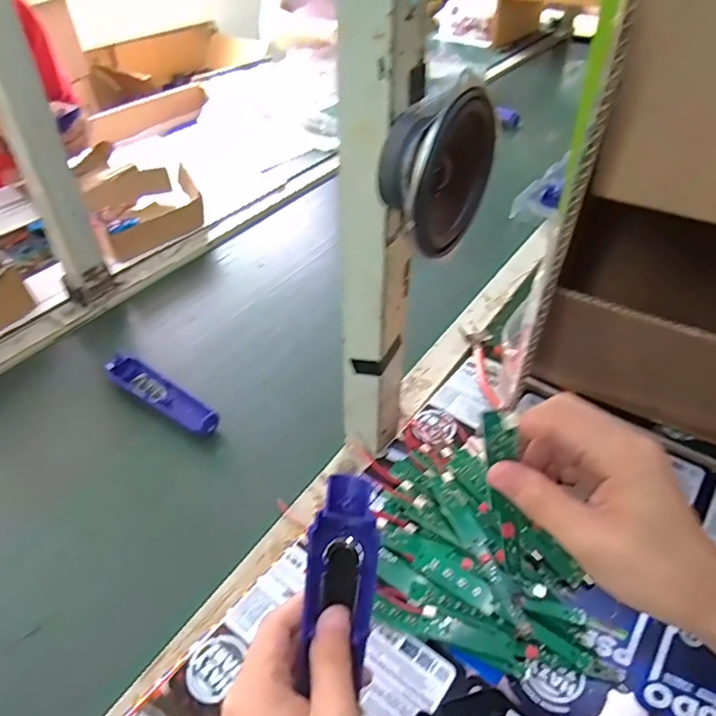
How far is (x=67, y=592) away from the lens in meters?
0.470

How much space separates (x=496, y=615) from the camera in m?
0.411

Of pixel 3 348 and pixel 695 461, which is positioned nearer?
pixel 695 461

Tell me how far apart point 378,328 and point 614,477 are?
8.44 inches

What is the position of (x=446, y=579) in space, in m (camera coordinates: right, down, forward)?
(0.068, 0.171, 0.431)

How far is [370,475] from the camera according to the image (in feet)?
1.652

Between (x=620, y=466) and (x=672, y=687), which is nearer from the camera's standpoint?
(x=620, y=466)

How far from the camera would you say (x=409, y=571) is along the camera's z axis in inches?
17.29

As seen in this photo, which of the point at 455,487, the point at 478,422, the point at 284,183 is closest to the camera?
the point at 455,487

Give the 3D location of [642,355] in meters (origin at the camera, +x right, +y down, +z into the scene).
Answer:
(0.247, -0.002, 0.484)

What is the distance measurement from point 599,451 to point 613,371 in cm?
28.1

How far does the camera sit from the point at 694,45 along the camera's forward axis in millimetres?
431

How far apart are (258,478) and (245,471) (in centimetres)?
1.5

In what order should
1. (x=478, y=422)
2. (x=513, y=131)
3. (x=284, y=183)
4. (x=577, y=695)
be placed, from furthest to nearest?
(x=513, y=131) → (x=284, y=183) → (x=478, y=422) → (x=577, y=695)

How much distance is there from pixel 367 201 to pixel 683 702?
40.0 cm

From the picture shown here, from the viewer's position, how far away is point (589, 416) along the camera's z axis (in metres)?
0.293

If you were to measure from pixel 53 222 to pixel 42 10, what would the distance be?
177.6 cm

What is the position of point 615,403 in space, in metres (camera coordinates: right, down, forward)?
(0.268, 0.047, 0.580)

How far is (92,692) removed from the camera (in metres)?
0.440

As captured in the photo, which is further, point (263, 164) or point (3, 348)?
point (263, 164)

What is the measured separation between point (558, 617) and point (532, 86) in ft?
3.782

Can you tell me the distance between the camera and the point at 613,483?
27.4 centimetres

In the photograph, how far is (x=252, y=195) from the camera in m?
1.017
